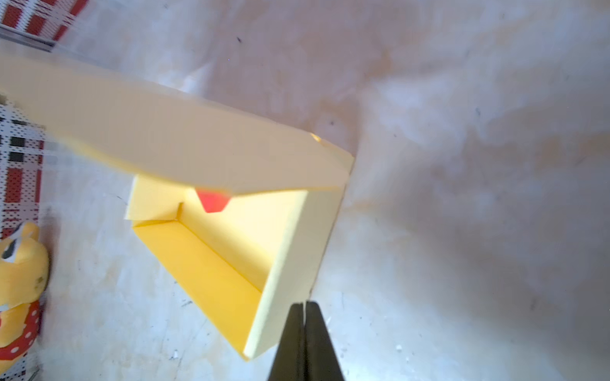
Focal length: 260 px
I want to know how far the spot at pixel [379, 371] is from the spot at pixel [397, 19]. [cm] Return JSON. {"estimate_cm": 17.0}
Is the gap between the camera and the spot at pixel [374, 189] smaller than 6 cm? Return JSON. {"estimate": false}
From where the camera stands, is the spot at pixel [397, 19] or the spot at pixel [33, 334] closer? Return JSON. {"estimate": "spot at pixel [397, 19]"}
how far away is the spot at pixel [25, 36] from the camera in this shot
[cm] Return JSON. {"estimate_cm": 53.3}
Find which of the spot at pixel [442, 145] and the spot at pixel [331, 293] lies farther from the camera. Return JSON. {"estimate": "spot at pixel [331, 293]"}
